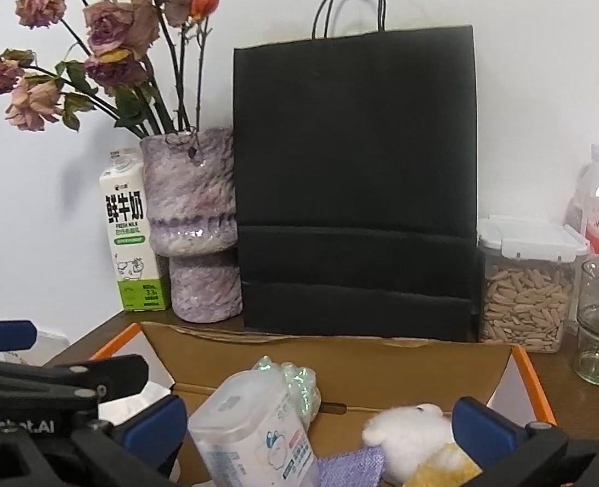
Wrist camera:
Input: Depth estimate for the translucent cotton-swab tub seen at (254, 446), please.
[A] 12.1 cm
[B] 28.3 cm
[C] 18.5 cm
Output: C
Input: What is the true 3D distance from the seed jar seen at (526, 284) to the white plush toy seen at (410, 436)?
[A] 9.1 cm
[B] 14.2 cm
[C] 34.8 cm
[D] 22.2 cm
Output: D
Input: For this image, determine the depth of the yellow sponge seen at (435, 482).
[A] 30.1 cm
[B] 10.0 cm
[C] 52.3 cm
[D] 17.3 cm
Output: D
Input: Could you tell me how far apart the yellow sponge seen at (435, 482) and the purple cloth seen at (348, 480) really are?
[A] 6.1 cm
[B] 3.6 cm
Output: A
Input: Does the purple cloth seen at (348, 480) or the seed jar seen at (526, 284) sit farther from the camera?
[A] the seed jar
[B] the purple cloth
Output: A
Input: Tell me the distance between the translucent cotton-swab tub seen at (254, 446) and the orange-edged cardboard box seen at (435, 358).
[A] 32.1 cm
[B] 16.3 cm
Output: B
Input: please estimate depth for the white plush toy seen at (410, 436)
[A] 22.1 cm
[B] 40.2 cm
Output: A
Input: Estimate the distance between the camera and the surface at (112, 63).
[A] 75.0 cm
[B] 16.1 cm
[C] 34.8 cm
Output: C
